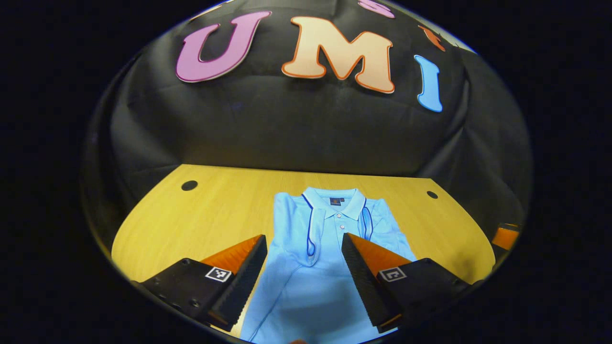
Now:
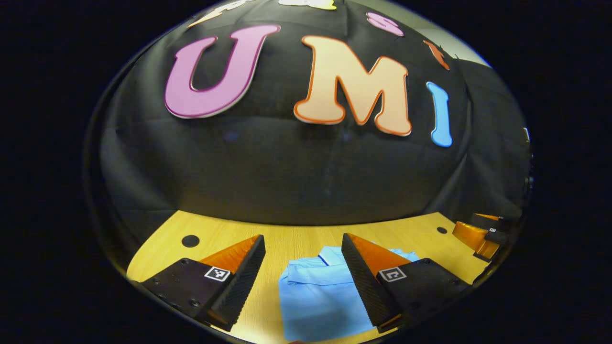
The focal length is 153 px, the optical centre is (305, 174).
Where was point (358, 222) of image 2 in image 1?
[347, 172]
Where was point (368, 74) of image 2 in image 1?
[350, 43]
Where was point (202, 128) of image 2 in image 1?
[209, 89]
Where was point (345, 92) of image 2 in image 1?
[327, 56]
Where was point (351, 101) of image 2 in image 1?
[332, 62]
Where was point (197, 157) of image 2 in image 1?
[203, 113]
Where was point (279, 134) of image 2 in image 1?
[271, 89]
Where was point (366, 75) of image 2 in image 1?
[347, 44]
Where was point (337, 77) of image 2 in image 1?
[320, 45]
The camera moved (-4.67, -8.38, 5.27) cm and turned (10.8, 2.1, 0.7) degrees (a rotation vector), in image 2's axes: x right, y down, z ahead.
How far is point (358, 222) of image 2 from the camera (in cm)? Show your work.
Same point in image 1: (347, 172)
Lens distortion: too large to triangulate
Estimated depth ≈ 43.4 cm
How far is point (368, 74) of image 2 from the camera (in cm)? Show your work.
Same point in image 1: (350, 43)
Lens distortion: too large to triangulate
Estimated depth ≈ 27.8 cm
